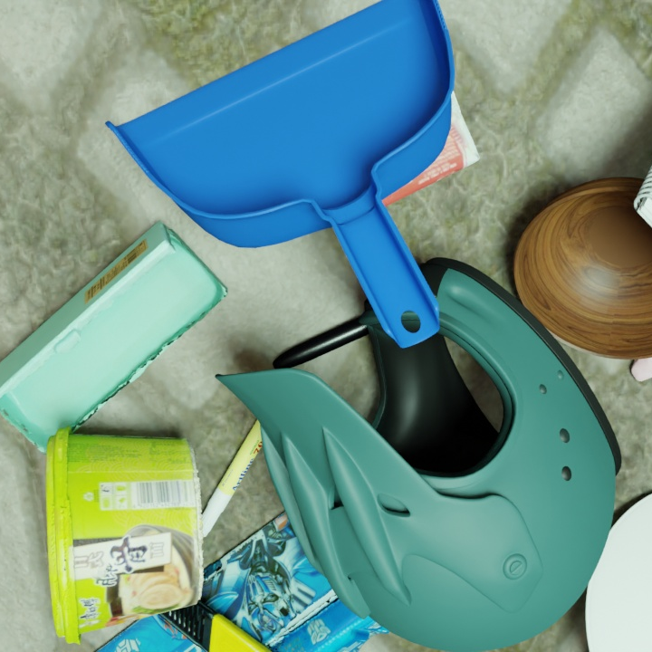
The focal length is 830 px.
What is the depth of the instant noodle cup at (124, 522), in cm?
58.5
